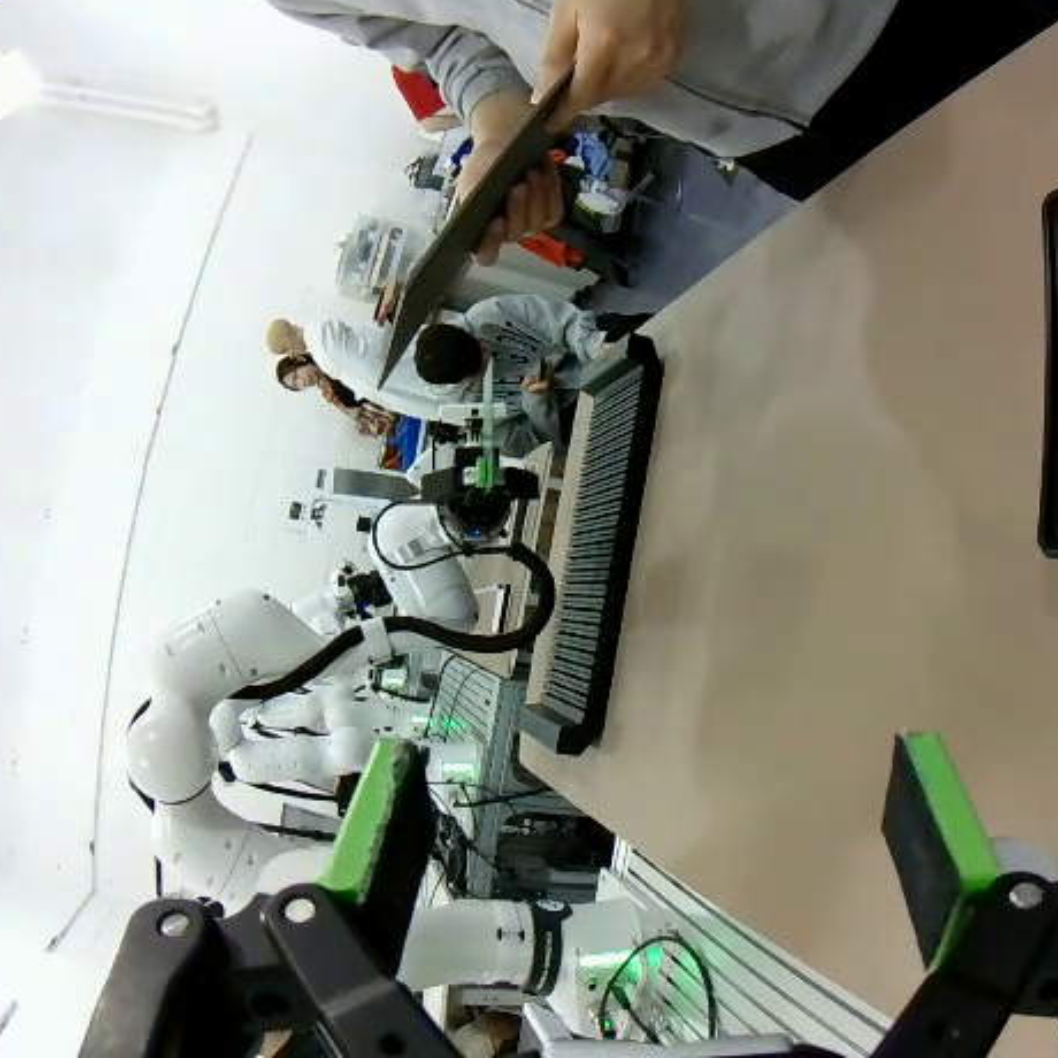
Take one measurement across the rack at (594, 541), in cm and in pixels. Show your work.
Physical size ≈ 47.6 cm
Edge pixels: (558, 752), (628, 337)
Size in pixels = √((628 − 558)² + (752 − 337)²) = 421 px
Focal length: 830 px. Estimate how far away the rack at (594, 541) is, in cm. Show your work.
Depth = focal length × physical size / size in pixels = 830 × 47.6 / 421 = 93.8 cm
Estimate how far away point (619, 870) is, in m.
1.090
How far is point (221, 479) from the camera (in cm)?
494.2
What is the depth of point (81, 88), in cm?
447.9
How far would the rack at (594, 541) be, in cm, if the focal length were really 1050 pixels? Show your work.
Depth = focal length × physical size / size in pixels = 1050 × 47.6 / 421 = 118.7 cm
